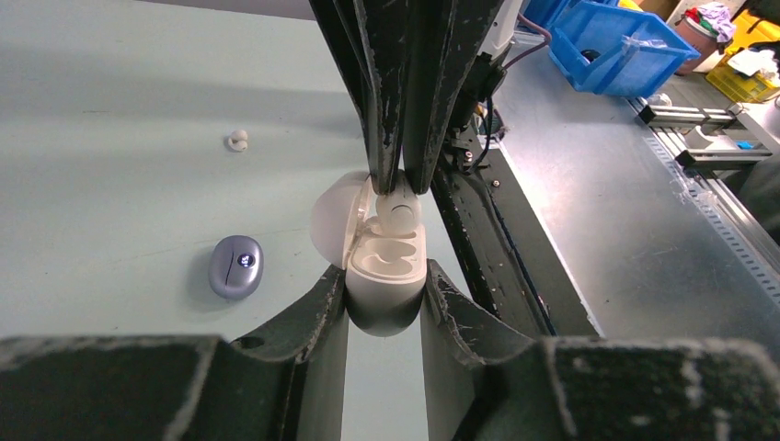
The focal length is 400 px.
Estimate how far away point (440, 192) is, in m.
0.535
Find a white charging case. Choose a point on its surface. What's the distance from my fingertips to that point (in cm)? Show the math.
Where the fingertips would meet: at (388, 271), depth ≈ 14.9 cm
White charging case: at (380, 257), depth ≈ 11.9 cm
Ahead = object depth - fingertip depth = 11.9 - 14.9 = -3.0 cm
Right of the fingertips ≈ -0.2 cm
Down from the fingertips ≈ -0.8 cm
Distance = √(ahead² + right² + down²) = √((-3.0)² + (-0.2)² + (-0.8)²) = 3.1 cm
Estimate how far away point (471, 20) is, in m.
0.101
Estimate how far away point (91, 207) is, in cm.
38.7
